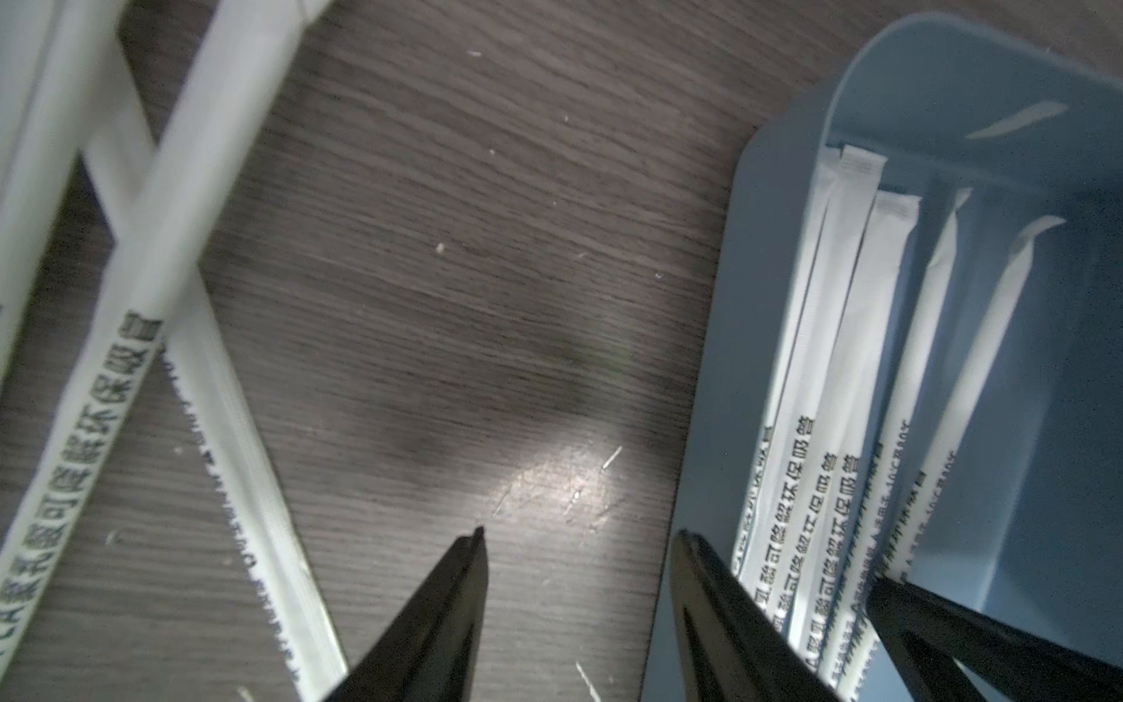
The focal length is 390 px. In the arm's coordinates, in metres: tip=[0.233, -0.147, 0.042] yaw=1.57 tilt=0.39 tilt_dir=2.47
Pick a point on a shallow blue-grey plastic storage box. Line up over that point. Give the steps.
Shallow blue-grey plastic storage box: at (1019, 551)
Going straight down, the gripper lands at: (543, 489)
Error right in the picture ≈ 0.206 m
Error up in the picture ≈ -0.049 m
Picture right, in the arm's axes = (cos(yaw), sin(yaw)) = (cos(1.57), sin(1.57)) = (0.001, 1.000)
Picture up, in the arm's axes = (-sin(yaw), cos(yaw)) = (-1.000, 0.001)
Move = error right × picture right + error up × picture up = 0.206 × (0.001, 1.000) + (-0.049) × (-1.000, 0.001) = (0.049, 0.206) m
Goal = tip + move = (0.233, -0.147) + (0.049, 0.206) = (0.282, 0.059) m
Length of the move = √(0.049² + 0.206²) = 0.212 m
Lined up already (within 0.02 m)? 0.212 ≥ 0.02, so no
